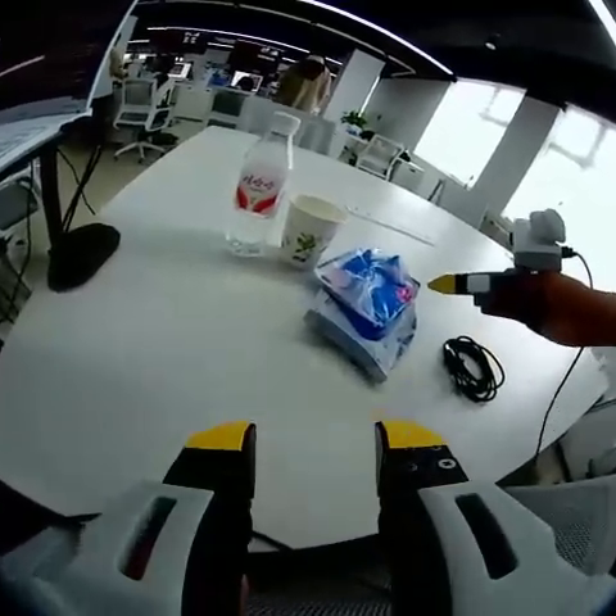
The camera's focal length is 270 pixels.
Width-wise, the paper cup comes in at 2 inches.
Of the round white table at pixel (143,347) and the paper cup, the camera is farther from the paper cup.
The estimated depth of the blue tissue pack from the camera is 11 inches.
